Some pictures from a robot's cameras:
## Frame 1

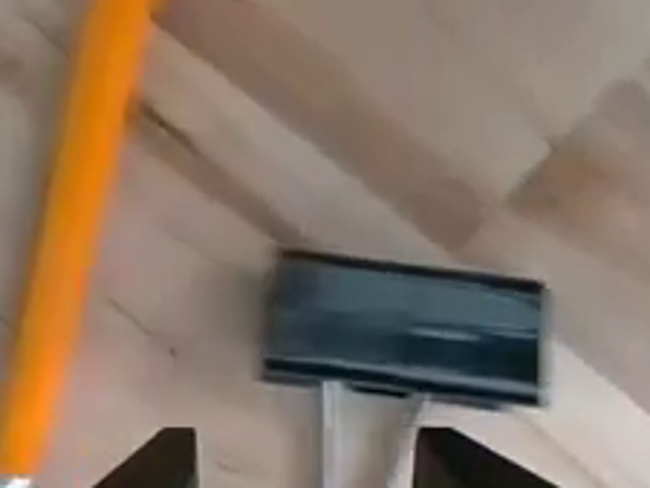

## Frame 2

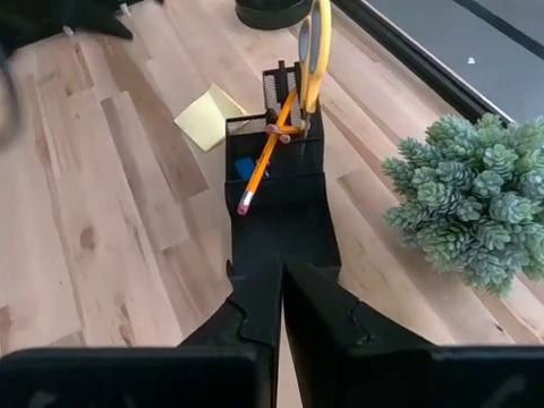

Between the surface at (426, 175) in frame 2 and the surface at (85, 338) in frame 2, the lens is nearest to the surface at (426, 175) in frame 2.
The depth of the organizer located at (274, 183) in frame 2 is 14.8 inches.
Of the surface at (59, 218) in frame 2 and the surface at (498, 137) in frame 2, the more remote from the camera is the surface at (59, 218) in frame 2.
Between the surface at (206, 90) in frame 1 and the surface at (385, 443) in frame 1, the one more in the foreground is the surface at (206, 90) in frame 1.
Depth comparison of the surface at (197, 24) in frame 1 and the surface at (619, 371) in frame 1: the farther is the surface at (619, 371) in frame 1.
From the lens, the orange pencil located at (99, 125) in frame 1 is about 4.2 inches away.
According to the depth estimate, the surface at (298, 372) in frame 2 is 3.4 inches from the camera.
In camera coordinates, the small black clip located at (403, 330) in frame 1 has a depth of 4.6 inches.
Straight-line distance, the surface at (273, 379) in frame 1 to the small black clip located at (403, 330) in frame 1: 0.7 inches.
